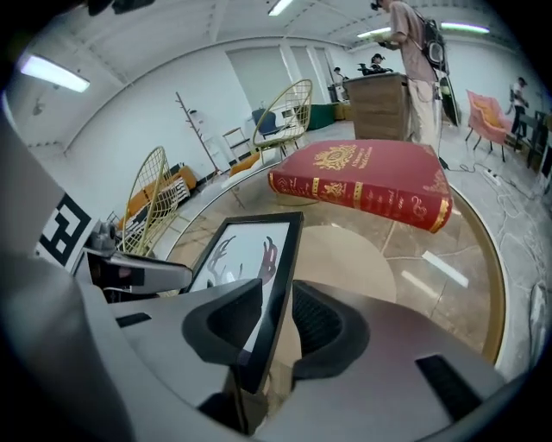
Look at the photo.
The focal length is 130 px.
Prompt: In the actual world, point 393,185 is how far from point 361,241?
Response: about 0.319m

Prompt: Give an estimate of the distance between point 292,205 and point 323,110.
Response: about 3.039m

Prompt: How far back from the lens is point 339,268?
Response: about 0.340m

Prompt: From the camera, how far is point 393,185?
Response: about 0.112m

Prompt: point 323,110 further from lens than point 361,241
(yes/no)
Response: yes

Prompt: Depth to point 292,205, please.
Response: about 0.960m

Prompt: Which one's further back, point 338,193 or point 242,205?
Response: point 242,205

